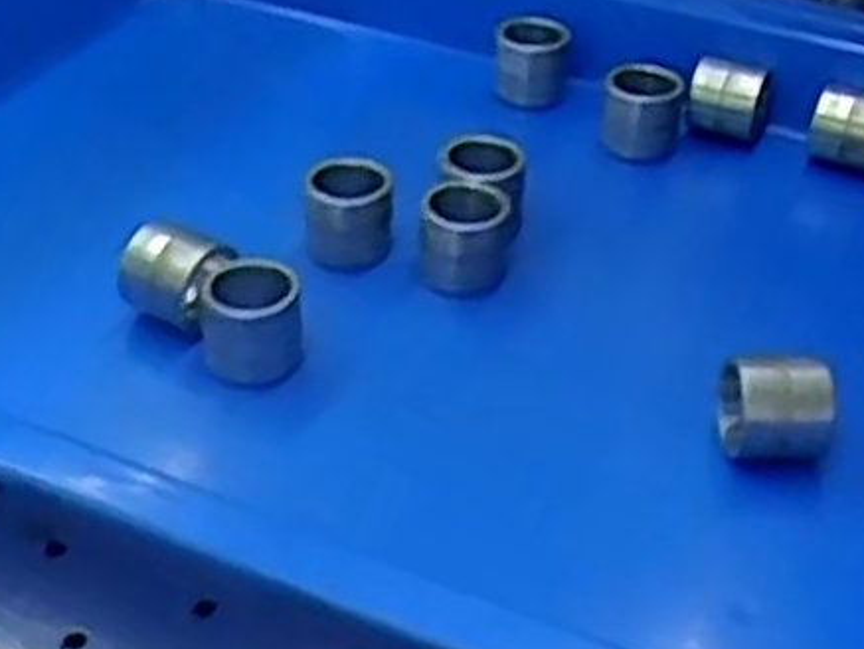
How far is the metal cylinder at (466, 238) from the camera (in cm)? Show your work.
Edge pixels: (466, 181), (466, 298)
Physical size ≈ 3.3 cm
Size in the image = 298 − 181 = 117 px
Focal length ≈ 1480 px
Depth = focal length × physical size ÷ size in the image = 1480 × 3.3 ÷ 117 = 41.7 cm
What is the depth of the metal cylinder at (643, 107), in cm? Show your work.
Edge pixels: (643, 62), (643, 164)
Physical size ≈ 3.4 cm
Size in the image = 164 − 62 = 102 px
Depth = focal length × physical size ÷ size in the image = 1480 × 3.4 ÷ 102 = 49.3 cm
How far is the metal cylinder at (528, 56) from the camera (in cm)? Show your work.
Edge pixels: (532, 14), (532, 110)
Physical size ≈ 3.4 cm
Size in the image = 110 − 14 = 96 px
Depth = focal length × physical size ÷ size in the image = 1480 × 3.4 ÷ 96 = 52.4 cm
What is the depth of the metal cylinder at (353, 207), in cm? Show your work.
Edge pixels: (346, 156), (346, 271)
Physical size ≈ 3.4 cm
Size in the image = 271 − 156 = 115 px
Depth = focal length × physical size ÷ size in the image = 1480 × 3.4 ÷ 115 = 43.8 cm
